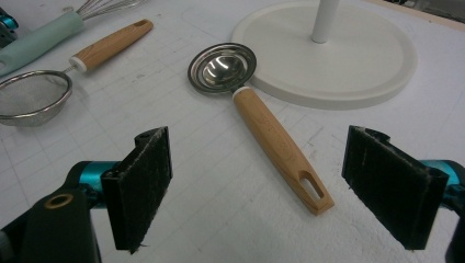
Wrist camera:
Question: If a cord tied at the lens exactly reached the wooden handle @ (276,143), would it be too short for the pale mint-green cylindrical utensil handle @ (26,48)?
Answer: yes

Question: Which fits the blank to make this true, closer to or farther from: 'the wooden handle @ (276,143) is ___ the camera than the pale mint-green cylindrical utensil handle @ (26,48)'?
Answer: closer to

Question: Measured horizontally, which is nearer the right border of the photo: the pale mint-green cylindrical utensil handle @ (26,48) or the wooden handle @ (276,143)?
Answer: the wooden handle

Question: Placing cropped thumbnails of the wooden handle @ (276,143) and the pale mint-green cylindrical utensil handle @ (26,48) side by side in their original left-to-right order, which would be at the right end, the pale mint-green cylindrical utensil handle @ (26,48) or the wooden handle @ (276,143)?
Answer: the wooden handle

